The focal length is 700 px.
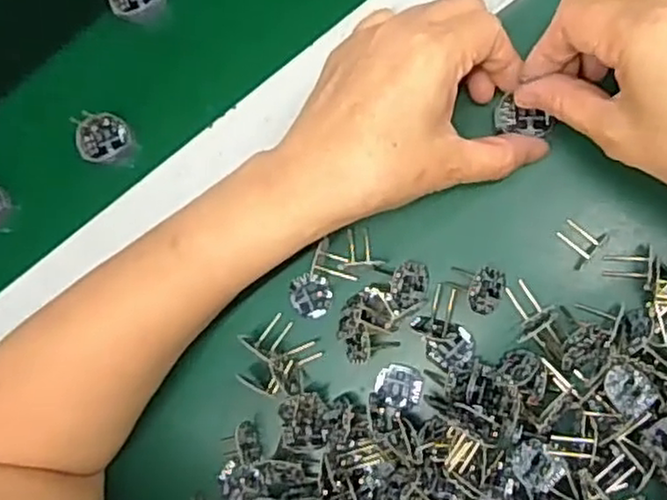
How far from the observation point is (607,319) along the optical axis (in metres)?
0.33

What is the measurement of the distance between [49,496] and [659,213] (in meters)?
0.32

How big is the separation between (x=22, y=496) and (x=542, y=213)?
0.921 ft

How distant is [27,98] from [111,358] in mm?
189

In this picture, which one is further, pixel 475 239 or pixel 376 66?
pixel 475 239

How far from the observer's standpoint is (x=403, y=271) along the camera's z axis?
35.5 cm

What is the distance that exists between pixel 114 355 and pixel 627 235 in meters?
0.25

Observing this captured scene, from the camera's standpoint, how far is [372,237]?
0.37m

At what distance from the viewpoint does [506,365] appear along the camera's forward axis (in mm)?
341

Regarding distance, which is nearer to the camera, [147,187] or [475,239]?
[475,239]

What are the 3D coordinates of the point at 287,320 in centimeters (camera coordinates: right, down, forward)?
(-2.3, 3.9, 37.6)

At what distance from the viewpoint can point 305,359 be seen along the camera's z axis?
37.2 centimetres

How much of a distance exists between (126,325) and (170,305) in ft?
0.07

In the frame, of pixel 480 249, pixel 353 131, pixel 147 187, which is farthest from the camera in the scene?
pixel 147 187

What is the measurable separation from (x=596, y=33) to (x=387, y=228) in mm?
139

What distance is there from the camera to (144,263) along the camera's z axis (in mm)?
322

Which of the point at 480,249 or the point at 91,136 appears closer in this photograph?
the point at 480,249

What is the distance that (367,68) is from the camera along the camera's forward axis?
30.6 cm

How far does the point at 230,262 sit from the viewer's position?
31.0 cm

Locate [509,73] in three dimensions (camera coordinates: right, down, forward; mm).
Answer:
(86, -84, 336)

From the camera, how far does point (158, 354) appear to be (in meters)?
0.34

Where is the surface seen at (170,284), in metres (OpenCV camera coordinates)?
(-0.069, 0.016, 0.311)

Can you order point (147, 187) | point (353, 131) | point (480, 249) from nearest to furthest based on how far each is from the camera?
1. point (353, 131)
2. point (480, 249)
3. point (147, 187)
